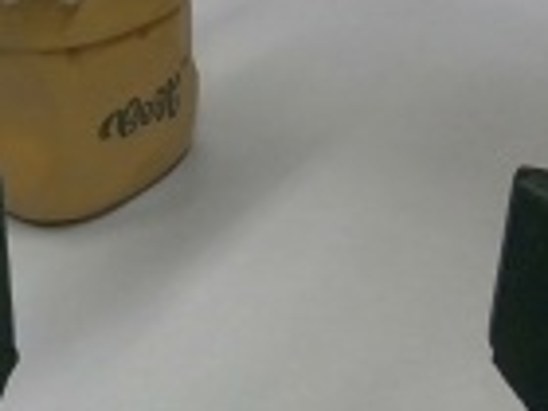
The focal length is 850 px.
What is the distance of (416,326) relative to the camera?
0.239 meters

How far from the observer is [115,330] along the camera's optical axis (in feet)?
0.763

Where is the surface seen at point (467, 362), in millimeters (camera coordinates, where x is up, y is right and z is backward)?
(-42, 51, -229)

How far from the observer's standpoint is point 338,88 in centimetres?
33.7

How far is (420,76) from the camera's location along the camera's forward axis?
0.346 m

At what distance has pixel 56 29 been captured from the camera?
228 millimetres

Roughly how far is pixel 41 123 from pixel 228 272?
0.070m

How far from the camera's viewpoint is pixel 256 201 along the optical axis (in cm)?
28.0

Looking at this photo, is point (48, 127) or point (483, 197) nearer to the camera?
point (48, 127)

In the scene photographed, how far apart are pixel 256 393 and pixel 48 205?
0.089m

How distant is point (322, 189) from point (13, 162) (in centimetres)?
10.1

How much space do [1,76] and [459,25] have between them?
0.705 ft

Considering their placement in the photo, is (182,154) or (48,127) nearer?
(48,127)

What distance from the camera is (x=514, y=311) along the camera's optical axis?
0.363 ft

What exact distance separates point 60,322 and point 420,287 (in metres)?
0.104

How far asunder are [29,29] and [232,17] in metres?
0.167

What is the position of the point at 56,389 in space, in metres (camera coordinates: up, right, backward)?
(-0.048, -0.057, -0.215)

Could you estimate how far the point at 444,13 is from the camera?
389mm

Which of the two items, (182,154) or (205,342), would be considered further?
(182,154)

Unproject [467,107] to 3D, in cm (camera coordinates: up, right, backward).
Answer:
(3.6, 7.1, -32.8)

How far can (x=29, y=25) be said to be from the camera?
0.741 feet
